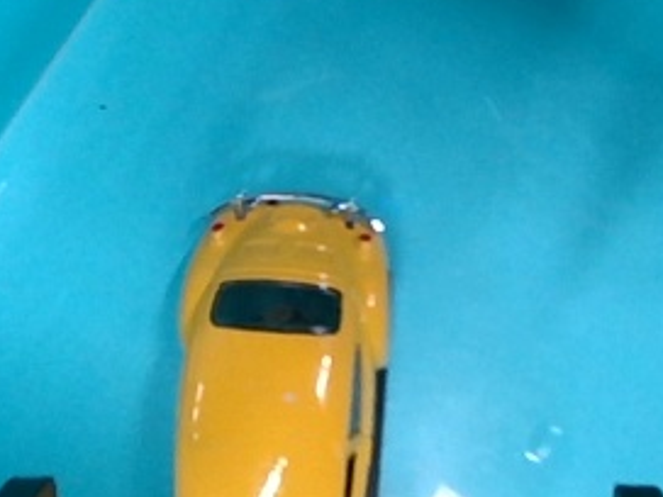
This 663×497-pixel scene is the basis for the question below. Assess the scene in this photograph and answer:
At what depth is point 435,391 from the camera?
0.229m

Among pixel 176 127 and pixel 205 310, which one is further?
pixel 176 127

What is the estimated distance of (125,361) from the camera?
234 mm

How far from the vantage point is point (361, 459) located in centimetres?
20.7

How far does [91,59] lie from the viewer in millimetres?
229

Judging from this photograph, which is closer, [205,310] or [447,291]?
[205,310]

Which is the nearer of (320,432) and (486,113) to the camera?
(320,432)

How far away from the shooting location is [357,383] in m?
0.201

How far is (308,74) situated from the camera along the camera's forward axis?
22.4 centimetres

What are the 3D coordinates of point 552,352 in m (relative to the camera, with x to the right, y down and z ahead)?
(0.053, 0.024, 0.225)

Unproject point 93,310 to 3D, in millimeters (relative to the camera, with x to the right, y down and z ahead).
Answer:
(-57, 14, 234)

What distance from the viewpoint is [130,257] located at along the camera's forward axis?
0.232 meters

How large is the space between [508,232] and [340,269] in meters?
0.045

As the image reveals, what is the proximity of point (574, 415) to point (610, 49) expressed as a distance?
87 mm

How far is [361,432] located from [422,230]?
5.0 centimetres

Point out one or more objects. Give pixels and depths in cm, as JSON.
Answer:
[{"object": "car", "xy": [281, 432], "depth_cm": 19.7}]

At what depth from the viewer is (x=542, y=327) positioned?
22.4 cm

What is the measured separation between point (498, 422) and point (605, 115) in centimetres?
7.8
